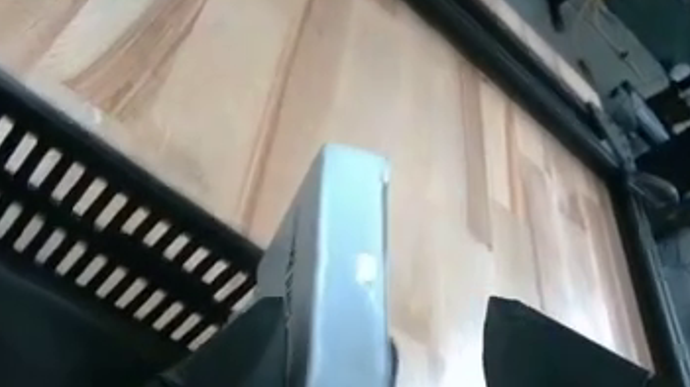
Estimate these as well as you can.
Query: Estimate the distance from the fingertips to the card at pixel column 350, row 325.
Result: 11 mm, roughly.
